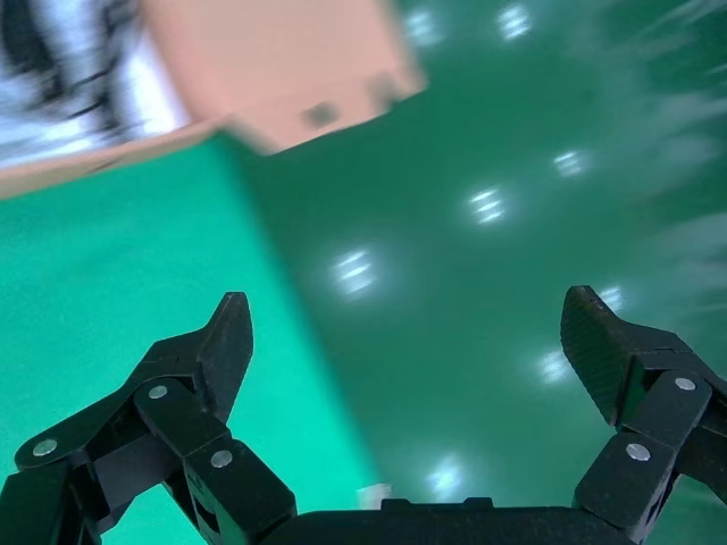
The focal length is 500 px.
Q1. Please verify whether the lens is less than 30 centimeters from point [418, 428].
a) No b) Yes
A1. a) No

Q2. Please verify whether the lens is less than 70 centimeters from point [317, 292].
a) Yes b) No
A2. a) Yes

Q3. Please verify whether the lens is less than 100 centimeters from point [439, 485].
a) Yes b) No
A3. a) Yes

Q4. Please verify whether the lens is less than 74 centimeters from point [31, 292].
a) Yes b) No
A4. a) Yes

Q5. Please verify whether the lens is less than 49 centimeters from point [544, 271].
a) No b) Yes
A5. a) No

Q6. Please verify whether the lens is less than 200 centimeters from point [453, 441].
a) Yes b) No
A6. a) Yes

